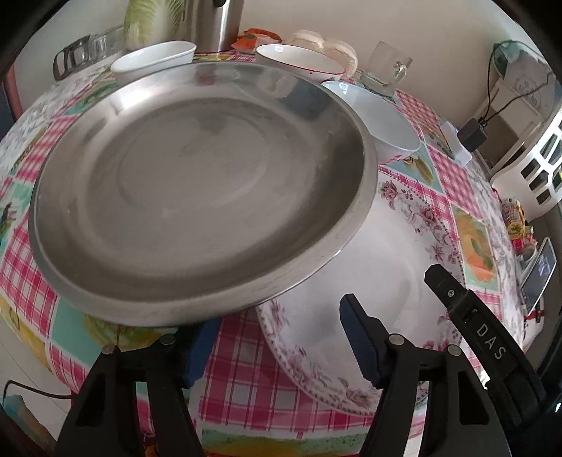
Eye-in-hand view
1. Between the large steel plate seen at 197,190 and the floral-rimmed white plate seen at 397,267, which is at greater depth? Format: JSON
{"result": "floral-rimmed white plate"}
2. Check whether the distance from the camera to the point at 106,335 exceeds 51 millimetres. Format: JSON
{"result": true}
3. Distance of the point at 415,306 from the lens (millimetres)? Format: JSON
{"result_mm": 143}
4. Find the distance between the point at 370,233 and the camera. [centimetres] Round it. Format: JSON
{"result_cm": 16}
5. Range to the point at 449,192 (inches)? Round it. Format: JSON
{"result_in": 9}
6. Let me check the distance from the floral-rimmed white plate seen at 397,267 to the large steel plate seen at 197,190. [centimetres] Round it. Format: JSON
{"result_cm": 16}
